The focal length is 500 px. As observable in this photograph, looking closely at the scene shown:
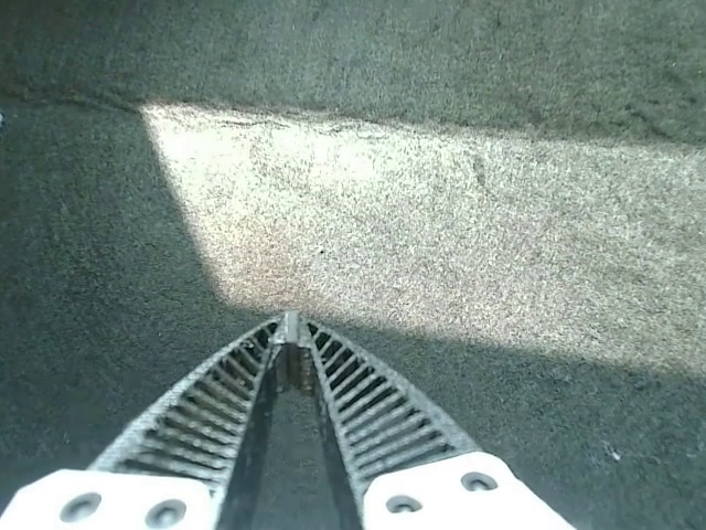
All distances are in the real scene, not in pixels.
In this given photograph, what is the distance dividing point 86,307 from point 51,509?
7.29 inches

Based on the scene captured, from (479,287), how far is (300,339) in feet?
0.39

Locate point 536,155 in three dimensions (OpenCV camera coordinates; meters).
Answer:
(0.092, -0.048, 0.237)

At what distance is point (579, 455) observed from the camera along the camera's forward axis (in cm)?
20.1

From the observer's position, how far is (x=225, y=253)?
237 mm

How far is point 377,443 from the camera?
8.9 centimetres

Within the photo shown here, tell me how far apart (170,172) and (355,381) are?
182mm

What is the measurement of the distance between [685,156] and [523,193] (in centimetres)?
7.6

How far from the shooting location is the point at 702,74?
0.24m

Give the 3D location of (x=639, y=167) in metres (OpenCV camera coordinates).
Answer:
(0.137, -0.041, 0.231)

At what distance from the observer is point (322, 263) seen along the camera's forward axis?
9.12 inches

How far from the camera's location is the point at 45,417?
0.23 metres

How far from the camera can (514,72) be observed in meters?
0.25

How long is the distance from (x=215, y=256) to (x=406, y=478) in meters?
0.18

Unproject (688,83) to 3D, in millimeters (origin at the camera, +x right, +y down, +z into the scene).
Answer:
(167, -84, 241)

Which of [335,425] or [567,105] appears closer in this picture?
[335,425]

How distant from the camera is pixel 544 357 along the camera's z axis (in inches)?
8.35

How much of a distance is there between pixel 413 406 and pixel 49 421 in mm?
197

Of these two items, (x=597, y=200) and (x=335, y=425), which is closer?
(x=335, y=425)

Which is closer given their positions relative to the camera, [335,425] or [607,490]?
[335,425]

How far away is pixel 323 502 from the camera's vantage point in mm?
205
